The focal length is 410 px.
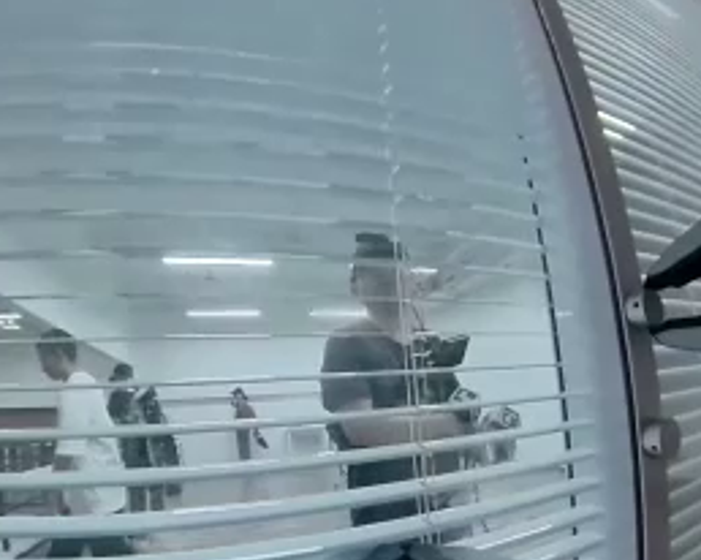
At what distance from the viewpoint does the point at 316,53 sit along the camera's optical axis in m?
0.27

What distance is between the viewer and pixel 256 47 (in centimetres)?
26.0

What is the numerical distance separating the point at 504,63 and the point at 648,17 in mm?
397

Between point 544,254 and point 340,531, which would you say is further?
point 544,254

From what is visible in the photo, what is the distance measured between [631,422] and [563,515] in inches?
3.40

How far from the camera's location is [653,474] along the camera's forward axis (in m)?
0.23

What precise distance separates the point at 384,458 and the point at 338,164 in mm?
174

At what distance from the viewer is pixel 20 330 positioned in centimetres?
17.6

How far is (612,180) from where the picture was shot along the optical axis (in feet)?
0.98

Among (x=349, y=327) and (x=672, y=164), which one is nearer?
(x=349, y=327)

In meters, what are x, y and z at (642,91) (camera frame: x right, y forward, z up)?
(0.322, 0.392, 0.231)

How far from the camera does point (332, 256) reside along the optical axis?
234 mm

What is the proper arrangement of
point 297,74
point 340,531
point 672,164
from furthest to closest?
1. point 672,164
2. point 297,74
3. point 340,531

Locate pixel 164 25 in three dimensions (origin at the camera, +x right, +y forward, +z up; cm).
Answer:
(-12.2, 24.7, 16.7)

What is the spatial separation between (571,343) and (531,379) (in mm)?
46

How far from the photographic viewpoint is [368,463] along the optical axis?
0.667ft

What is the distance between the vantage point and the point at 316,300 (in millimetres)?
225

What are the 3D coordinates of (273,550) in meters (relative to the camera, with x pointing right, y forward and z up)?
(-0.041, 0.173, -0.130)

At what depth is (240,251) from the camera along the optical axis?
22.0 cm

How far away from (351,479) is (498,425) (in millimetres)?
98

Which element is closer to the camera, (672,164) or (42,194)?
(42,194)

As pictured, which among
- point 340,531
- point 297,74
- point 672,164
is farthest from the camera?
point 672,164

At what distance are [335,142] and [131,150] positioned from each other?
0.383ft
